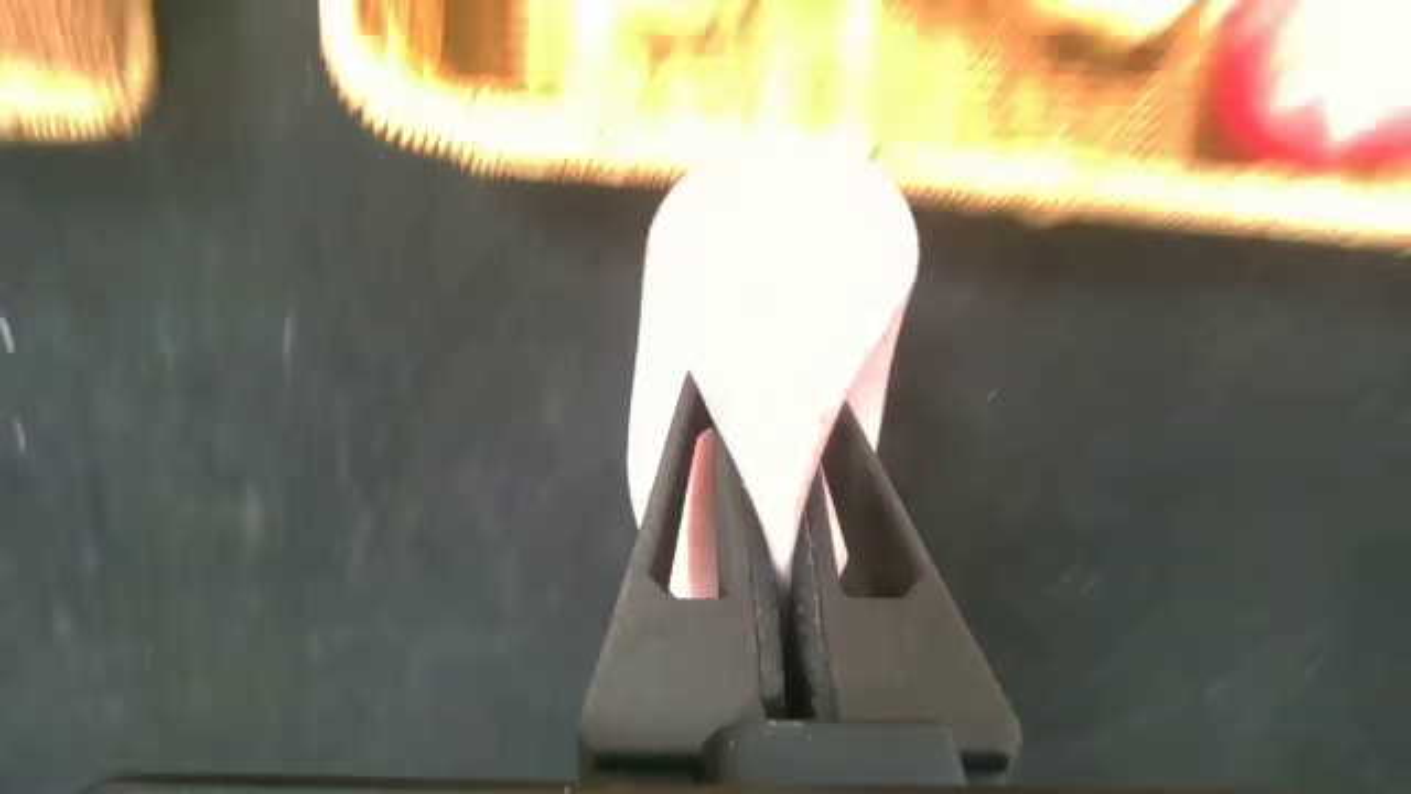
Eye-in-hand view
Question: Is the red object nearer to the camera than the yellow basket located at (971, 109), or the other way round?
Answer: the red object

